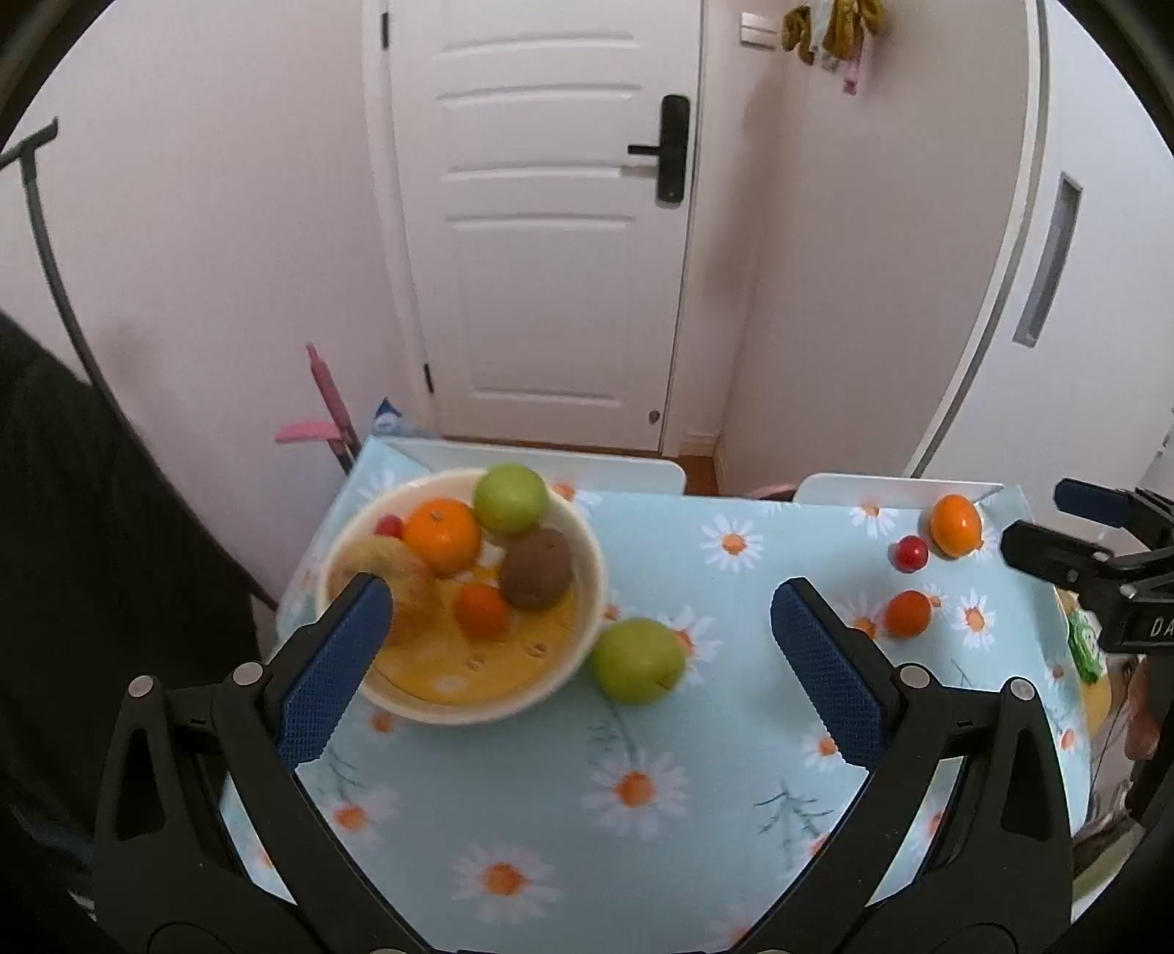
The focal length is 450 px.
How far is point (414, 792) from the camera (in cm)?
19.7
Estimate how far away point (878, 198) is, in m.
0.446
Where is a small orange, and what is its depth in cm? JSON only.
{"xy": [442, 531], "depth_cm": 29.0}
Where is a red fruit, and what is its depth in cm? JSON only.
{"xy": [910, 555], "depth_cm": 30.1}
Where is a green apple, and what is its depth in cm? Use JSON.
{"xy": [637, 660], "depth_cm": 22.8}
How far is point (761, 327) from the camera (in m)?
1.020
